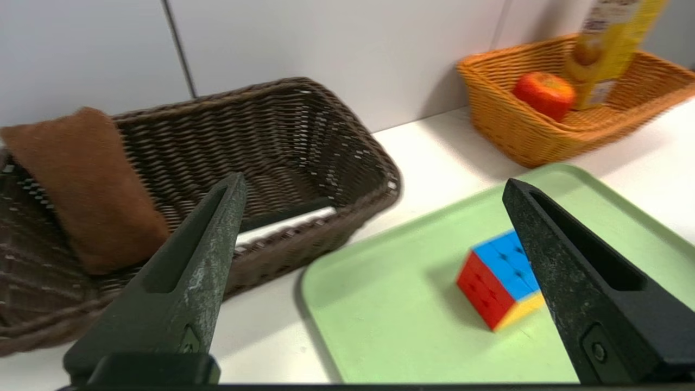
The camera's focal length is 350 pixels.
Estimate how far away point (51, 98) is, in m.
0.29
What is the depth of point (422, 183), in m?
0.43
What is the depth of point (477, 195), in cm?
39.8
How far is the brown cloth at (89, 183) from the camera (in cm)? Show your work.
Actual span ≈ 6.2 cm
Edges: (54, 206), (126, 160)
Span in pixels = √((126 - 54)² + (206 - 160)²) = 85 px
Depth = focal length · actual span / span in pixels = 350 · 6.2 / 85 = 25.5 cm
